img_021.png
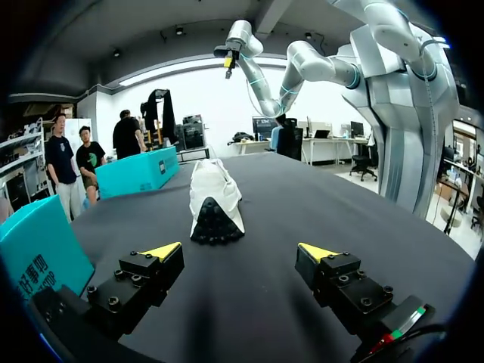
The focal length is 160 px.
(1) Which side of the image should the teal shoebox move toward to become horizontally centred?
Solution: right
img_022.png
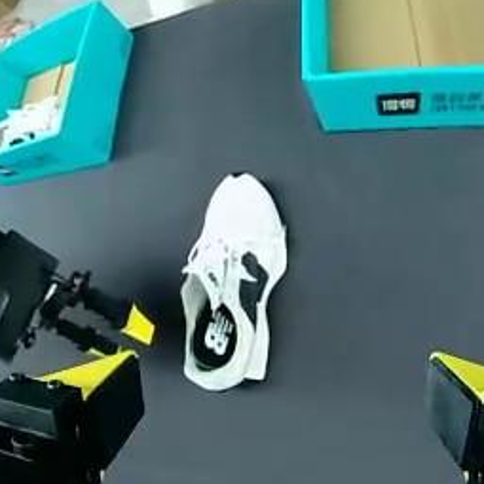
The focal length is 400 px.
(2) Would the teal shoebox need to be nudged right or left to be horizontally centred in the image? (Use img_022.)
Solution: left
